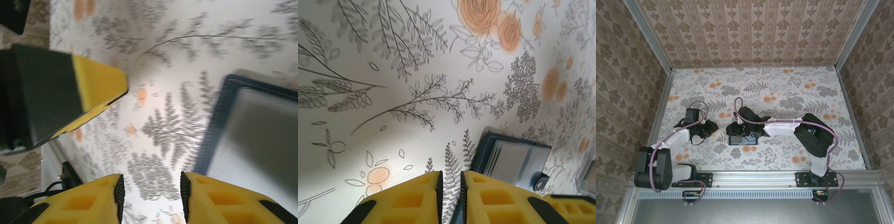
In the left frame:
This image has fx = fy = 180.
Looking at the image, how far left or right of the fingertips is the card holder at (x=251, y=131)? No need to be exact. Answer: 6cm right
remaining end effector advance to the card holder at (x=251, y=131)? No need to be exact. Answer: 3cm
